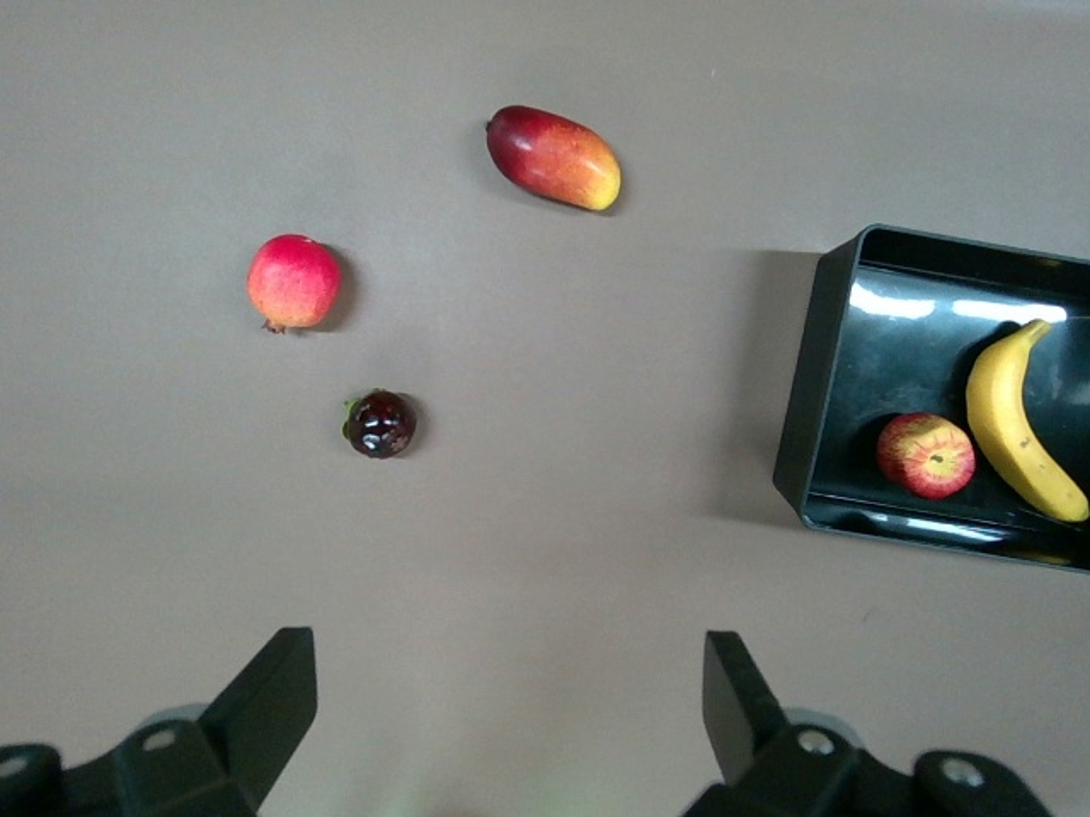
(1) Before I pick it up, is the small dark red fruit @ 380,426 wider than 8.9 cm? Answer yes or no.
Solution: No.
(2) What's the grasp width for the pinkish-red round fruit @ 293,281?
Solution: 7.4 cm.
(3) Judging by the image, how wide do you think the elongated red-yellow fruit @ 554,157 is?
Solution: 6.3 cm.
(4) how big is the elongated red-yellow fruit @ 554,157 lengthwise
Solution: 11.9 cm.
